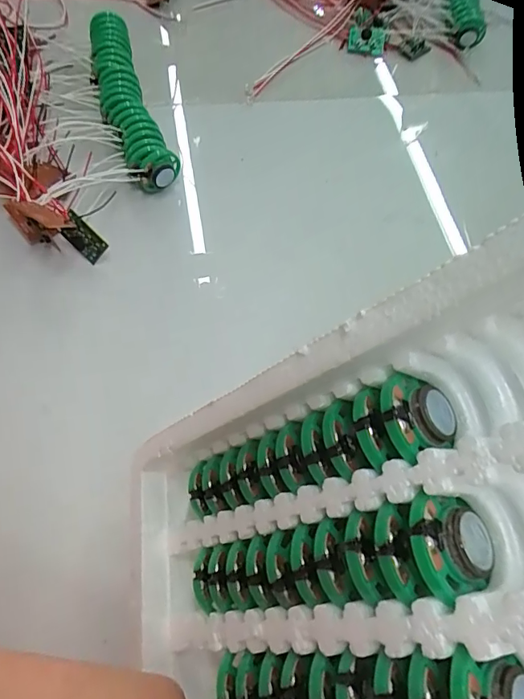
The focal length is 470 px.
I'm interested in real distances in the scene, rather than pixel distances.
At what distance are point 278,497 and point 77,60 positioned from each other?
341 mm

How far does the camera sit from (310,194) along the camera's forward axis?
0.447 meters

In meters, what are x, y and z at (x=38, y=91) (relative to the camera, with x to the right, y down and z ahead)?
(-0.149, -0.171, 0.311)

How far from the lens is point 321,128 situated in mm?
380

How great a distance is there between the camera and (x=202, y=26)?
1.310 ft

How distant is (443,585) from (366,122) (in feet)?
1.235

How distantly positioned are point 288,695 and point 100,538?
0.114 metres

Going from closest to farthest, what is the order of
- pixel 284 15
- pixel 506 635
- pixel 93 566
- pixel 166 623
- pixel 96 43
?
pixel 506 635
pixel 166 623
pixel 93 566
pixel 96 43
pixel 284 15

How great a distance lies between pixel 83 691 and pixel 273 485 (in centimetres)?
7.7

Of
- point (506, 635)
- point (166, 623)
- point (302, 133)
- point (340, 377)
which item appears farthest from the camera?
point (302, 133)

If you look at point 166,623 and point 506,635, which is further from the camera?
point 166,623

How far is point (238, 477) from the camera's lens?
0.545ft

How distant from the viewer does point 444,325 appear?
112 millimetres

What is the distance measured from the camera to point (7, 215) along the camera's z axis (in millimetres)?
288

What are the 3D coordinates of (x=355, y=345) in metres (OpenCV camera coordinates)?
(0.025, -0.001, 0.124)

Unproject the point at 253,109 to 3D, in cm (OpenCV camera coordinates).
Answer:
(-0.6, -17.5, 34.2)

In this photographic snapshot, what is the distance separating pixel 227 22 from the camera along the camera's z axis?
15.95 inches

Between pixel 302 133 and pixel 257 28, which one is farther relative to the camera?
pixel 257 28

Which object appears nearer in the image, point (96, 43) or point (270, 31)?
point (96, 43)

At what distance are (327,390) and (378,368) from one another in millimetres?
18

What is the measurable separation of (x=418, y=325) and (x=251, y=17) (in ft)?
1.364

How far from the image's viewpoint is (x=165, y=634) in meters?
0.179

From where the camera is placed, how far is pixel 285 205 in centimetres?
45.1
